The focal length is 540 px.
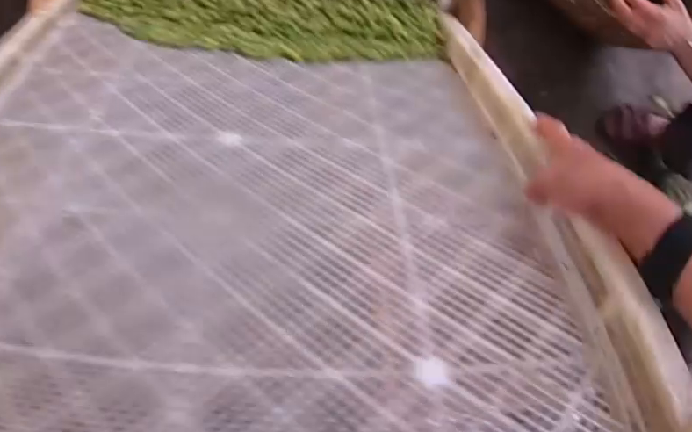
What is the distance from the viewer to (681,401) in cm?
24.6

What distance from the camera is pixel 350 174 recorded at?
469 mm

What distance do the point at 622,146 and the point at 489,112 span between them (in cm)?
84.9

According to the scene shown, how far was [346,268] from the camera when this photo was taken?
0.376m

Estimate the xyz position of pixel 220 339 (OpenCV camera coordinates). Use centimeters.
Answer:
(-7.5, 7.5, 31.5)

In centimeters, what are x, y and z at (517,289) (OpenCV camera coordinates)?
(12.1, 5.2, 36.5)

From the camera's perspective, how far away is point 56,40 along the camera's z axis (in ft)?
1.958

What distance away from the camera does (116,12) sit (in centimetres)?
65.2

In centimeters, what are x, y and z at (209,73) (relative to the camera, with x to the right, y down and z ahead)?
(-15.4, -16.3, 58.8)

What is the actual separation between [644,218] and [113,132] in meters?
0.457

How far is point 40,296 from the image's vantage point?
0.318 meters

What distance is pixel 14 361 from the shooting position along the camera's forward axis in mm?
274

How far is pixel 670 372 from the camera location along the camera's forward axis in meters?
0.261

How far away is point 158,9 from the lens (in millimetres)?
658
